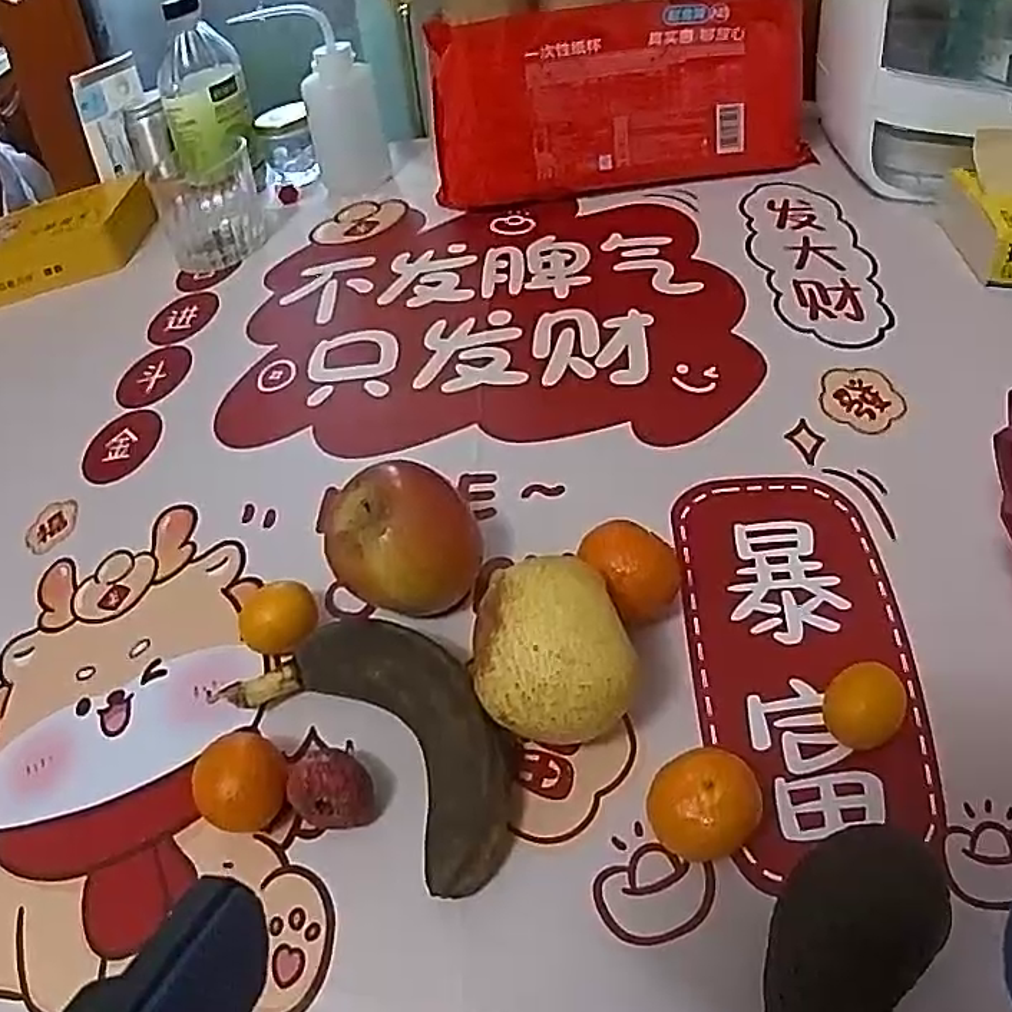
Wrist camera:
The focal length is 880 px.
Give the depth of the red paper-cup pack at pixel column 615, row 95 relative to the camera. Use centimetres. Tell me briefly.
Estimated at 54.7 cm.
closer one? the dark avocado at pixel column 852, row 942 / the yellow pear at pixel column 552, row 648
Tell me briefly.
the dark avocado
Check whether the width of the yellow pear at pixel column 552, row 648 is under 4 cm.
no
Estimate the camera's range to the red apple at pixel column 402, row 536. Use centimetres. Tell me briefly.
Close to 35.1 cm.
Find the true width of the red apple at pixel column 402, row 536. Use centimetres. Tell me briefly.
Approximately 6.8 cm.
Depth-wise, the brown banana at pixel column 436, row 741 or the yellow tin at pixel column 50, row 245: which comes first? Answer in a sentence.
Pretty sure it's the brown banana.
